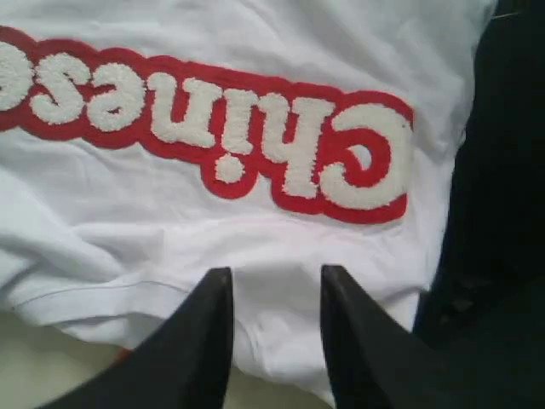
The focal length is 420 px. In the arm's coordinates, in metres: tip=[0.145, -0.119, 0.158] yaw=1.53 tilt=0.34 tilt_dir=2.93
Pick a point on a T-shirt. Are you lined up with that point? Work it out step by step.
T-shirt: pixel (269, 140)
Going straight down, the gripper lands at: (259, 230)
Offset right in the image ≈ 0.007 m
Offset up in the image ≈ 0.057 m
Image right, in the arm's axes = (cos(yaw), sin(yaw)) = (cos(1.53), sin(1.53)) = (0.041, 0.999)
Image up, in the arm's axes = (-sin(yaw), cos(yaw)) = (-0.999, 0.041)
Move = offset right × image right + offset up × image up = 0.007 × (0.041, 0.999) + 0.057 × (-0.999, 0.041) = (-0.057, 0.009) m
New position = tip + move = (0.145, -0.119) + (-0.057, 0.009) = (0.088, -0.110) m
Length of the move = √((-0.057)² + 0.009²) = 0.058 m
Lined up (within 0.02 m)? 0.058 ≥ 0.02, so no
